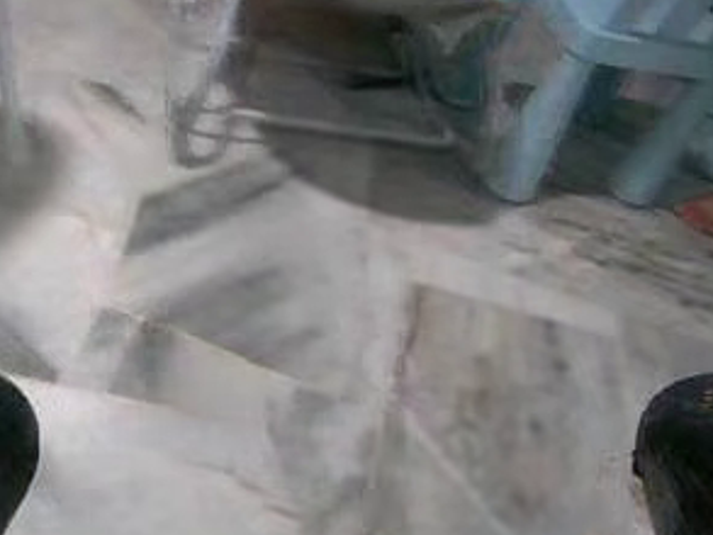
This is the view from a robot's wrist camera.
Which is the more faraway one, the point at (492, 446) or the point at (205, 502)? point at (492, 446)
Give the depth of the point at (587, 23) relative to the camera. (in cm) 139.9
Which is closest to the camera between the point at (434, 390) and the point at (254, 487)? point at (254, 487)
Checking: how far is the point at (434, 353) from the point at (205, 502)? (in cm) 38.4
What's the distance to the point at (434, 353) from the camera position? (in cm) 123.1
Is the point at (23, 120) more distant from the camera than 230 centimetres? No
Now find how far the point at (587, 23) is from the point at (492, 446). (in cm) 60.5
